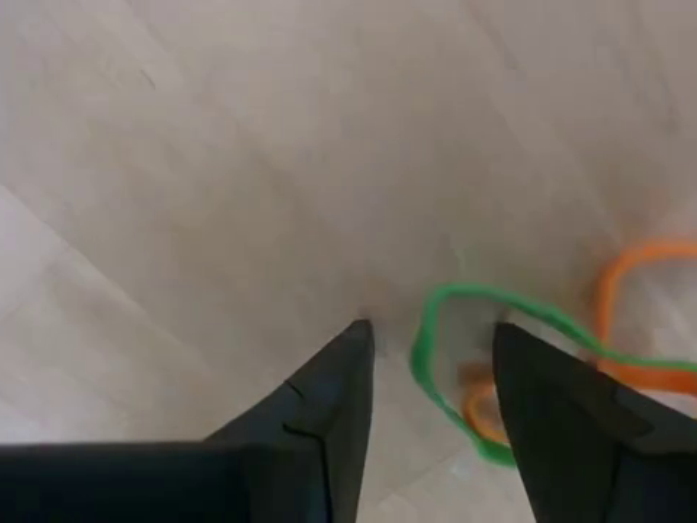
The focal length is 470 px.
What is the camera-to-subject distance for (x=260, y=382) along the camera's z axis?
11.9 centimetres

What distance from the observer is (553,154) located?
0.307 ft

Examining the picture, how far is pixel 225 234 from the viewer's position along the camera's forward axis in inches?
4.17

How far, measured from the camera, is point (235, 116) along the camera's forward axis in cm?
9.7

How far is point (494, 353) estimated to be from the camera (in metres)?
0.102

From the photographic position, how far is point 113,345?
0.387 feet

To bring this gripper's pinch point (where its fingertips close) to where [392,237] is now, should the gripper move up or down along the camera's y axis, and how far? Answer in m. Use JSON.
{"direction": "up", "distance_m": 0.024}

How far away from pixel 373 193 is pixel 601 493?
6.7cm

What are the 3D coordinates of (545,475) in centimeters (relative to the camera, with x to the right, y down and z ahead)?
(3.3, 3.5, 7.5)

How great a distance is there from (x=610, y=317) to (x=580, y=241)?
0.067 ft

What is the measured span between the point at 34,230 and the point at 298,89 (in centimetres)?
6.7

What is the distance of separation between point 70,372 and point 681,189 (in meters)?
0.149

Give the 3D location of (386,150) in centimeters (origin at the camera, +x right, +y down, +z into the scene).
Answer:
(0.8, -2.3, 9.6)

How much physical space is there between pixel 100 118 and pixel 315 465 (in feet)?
0.270

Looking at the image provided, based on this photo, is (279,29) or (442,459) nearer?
(279,29)

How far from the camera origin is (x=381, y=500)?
130 mm

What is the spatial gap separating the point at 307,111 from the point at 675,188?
7.9 cm

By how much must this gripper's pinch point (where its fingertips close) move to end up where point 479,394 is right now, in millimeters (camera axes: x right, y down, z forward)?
(13, 14, 7)

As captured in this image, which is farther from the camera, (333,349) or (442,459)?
(442,459)

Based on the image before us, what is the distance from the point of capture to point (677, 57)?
0.280 feet

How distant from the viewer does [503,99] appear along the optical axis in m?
0.091

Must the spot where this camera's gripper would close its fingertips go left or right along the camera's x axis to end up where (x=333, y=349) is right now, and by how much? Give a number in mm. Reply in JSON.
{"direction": "left", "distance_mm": 23}

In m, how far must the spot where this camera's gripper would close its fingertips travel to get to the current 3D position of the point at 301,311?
0.032

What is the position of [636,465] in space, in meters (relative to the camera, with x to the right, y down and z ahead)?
(0.034, 0.024, 0.052)
